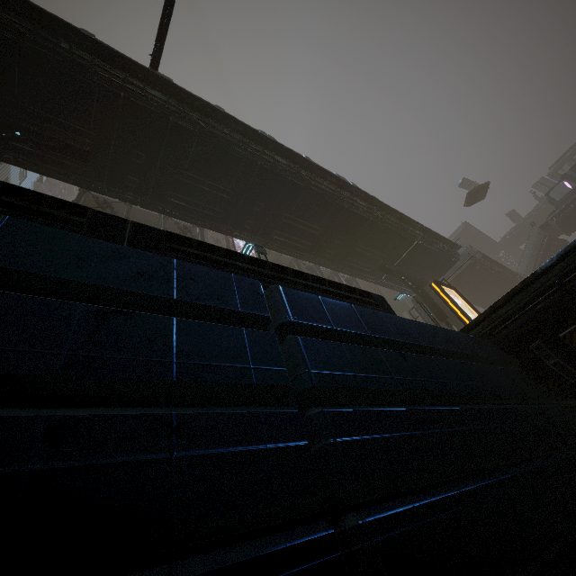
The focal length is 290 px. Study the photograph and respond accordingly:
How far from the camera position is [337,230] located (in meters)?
18.4

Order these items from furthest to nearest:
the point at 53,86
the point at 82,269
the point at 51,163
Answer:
the point at 51,163
the point at 53,86
the point at 82,269

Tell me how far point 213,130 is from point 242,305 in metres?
12.2

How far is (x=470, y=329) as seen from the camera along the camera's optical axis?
7629 millimetres

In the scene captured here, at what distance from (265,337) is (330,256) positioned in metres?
17.1

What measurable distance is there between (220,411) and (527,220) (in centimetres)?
6831

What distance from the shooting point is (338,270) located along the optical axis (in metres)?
22.1

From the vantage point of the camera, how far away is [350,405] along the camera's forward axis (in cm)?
350

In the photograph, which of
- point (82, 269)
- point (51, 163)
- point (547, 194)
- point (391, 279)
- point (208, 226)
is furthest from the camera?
point (547, 194)

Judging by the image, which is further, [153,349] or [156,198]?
[156,198]

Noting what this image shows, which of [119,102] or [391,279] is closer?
[119,102]

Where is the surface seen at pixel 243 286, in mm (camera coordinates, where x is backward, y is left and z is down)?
(-3766, 582, -18)

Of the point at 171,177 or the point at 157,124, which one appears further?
the point at 171,177

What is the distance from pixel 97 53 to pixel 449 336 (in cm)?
1506

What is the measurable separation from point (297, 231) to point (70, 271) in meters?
15.6

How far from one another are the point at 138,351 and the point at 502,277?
41.3 m

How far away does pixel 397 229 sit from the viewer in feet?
65.5

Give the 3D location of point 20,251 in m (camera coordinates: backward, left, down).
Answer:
(-2.47, 2.30, -0.31)

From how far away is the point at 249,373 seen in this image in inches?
110

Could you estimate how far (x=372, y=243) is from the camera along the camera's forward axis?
65.7 feet

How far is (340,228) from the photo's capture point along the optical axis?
18359mm

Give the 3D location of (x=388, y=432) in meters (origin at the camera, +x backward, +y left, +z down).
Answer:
(-3.19, -1.11, 1.60)

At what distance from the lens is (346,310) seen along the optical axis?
15.7ft
